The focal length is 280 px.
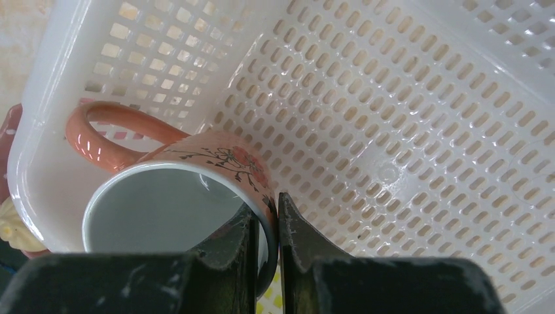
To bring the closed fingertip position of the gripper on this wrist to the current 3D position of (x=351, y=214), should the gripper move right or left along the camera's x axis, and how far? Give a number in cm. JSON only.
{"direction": "right", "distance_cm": 6.1}

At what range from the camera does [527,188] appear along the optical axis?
18.2 cm

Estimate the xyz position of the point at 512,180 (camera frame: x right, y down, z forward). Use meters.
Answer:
(0.154, 0.014, 0.183)

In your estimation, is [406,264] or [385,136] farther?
[385,136]

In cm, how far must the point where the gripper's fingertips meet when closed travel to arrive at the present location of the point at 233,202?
4.4

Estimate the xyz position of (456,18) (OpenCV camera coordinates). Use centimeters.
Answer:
(11.2, -8.8, 17.5)

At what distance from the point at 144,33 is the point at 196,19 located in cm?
3.3

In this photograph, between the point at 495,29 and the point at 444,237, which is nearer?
the point at 495,29

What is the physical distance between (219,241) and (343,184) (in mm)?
146

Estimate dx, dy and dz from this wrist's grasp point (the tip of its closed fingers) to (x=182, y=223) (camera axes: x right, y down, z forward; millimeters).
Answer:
(-50, 16, 12)

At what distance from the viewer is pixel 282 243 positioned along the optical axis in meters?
0.087

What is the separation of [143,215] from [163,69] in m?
0.087

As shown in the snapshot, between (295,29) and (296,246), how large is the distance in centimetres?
16.5

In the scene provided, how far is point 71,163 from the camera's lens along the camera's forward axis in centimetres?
15.7

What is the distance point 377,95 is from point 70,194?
200 millimetres

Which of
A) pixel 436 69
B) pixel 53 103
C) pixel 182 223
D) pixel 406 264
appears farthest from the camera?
pixel 436 69

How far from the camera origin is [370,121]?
199 mm

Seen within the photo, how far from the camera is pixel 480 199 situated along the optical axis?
0.190 m

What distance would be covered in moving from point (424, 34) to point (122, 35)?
6.98 inches

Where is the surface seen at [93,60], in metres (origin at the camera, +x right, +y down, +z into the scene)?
(-0.085, -0.046, 0.130)

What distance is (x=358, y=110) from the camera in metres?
0.199

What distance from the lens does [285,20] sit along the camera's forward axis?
198 mm

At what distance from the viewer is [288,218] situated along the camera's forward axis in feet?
0.343

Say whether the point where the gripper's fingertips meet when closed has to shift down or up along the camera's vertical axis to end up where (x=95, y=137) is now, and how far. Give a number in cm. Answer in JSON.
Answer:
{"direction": "up", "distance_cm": 3.0}

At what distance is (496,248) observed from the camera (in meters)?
0.195

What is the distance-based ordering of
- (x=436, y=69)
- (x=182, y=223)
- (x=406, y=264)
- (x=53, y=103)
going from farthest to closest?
(x=436, y=69), (x=182, y=223), (x=53, y=103), (x=406, y=264)

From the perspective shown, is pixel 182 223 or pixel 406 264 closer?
pixel 406 264
